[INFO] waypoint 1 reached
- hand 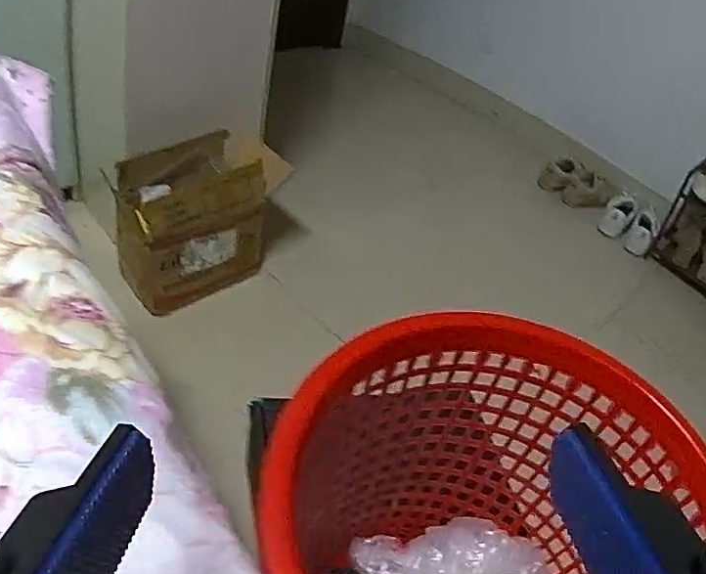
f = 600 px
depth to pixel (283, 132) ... 68 inches.
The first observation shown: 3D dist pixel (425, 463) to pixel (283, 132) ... 60 inches.
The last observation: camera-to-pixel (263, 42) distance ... 43 inches.
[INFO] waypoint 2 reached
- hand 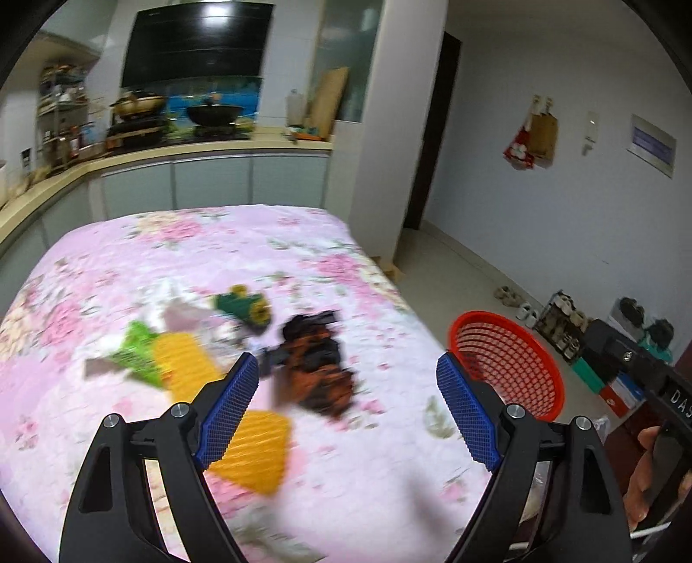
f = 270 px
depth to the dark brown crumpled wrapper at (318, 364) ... 8 inches.
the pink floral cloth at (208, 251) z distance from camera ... 15 inches.
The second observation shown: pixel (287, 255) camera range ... 15 inches.
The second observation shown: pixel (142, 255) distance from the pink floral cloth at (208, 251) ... 5 inches.
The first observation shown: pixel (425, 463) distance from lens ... 13 inches.
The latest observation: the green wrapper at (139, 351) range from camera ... 7 inches.
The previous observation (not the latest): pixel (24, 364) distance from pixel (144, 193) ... 37 inches.
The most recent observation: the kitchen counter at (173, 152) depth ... 33 inches.
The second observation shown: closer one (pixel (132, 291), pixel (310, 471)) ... Pixel (310, 471).
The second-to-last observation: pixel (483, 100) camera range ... 82 inches.
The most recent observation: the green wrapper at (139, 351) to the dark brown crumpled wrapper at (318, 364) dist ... 6 inches.
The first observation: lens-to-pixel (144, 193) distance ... 42 inches.
